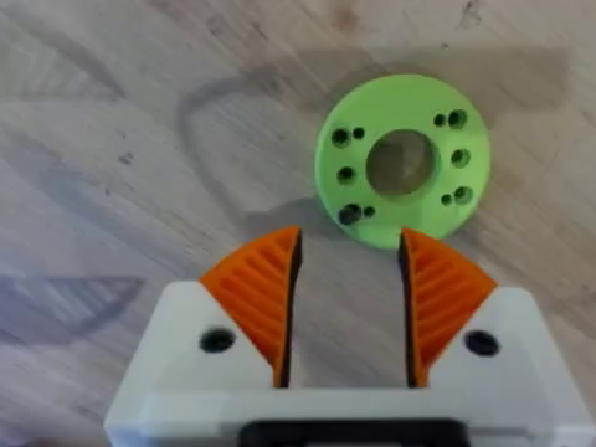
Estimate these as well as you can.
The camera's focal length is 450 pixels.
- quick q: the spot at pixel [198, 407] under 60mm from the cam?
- no
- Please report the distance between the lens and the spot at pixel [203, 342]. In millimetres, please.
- 143mm
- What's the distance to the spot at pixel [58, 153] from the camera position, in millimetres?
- 245mm
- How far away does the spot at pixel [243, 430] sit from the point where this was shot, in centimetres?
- 10.9cm
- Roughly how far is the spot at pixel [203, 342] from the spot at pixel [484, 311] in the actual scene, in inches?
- 3.6in
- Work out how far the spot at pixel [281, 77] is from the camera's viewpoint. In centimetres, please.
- 22.9cm
